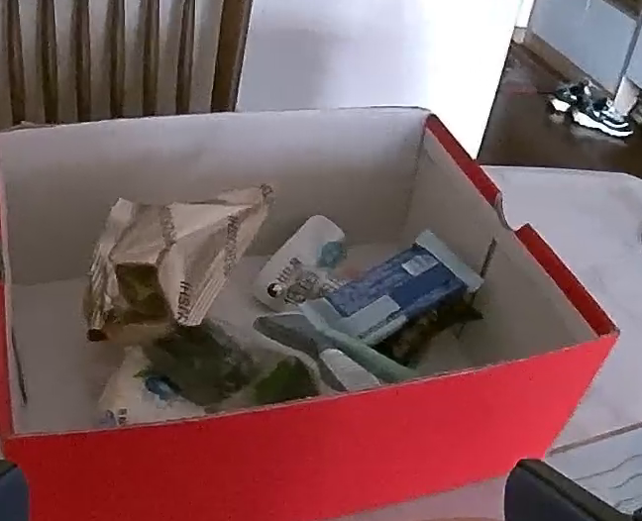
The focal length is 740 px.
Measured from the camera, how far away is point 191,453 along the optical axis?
27.4cm

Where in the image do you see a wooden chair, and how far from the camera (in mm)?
(102,28), 1042 mm

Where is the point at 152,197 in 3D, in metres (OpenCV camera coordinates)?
(-0.105, -0.040, 0.443)

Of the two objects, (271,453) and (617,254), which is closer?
(271,453)

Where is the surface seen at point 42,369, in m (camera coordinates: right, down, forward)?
(-0.157, 0.062, 0.387)

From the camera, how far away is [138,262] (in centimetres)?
34.4

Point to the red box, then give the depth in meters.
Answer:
(295, 473), 0.312 meters

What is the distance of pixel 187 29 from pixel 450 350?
77.7 cm

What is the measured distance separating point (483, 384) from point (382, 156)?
0.218 meters

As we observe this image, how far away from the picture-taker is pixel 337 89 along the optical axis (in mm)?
1157

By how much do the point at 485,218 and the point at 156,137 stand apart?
0.206 m

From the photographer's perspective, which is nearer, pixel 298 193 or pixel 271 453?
pixel 271 453

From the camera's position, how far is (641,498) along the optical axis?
15.16 inches

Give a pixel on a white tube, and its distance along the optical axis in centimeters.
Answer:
[304, 261], 48.0 centimeters

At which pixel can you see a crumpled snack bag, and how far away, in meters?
[178,261], 0.354 meters

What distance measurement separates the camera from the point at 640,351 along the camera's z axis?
49.0 centimetres

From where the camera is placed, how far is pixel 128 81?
43.43 inches

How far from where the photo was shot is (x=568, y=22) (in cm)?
231.4

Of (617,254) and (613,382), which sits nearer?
(613,382)

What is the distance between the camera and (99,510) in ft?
0.899

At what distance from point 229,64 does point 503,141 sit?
1238mm

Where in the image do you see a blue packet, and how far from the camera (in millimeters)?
[389, 284], 445 millimeters
